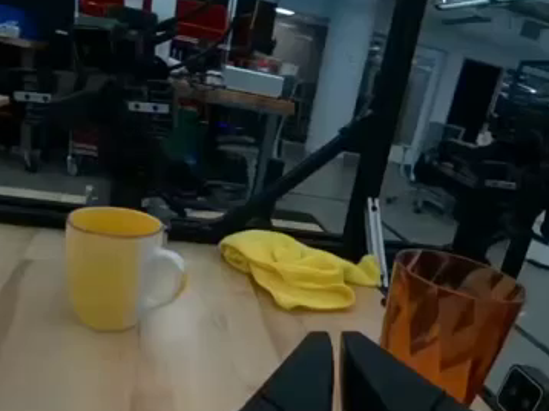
- Is the mug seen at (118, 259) neither left of the centre nor in the exact middle of the photo?
- no
- Moving sideways, through which edge could the pale handle leave the frame after the shorter trip: left or right?
- left
- Moving the pale handle away from the photo's centre by pulling: which side is the puller on, right or left?
- left
- Were the mug exchanged with an item placed at the very middle of the picture, in which direction, left or right, would the mug be carried?
- right
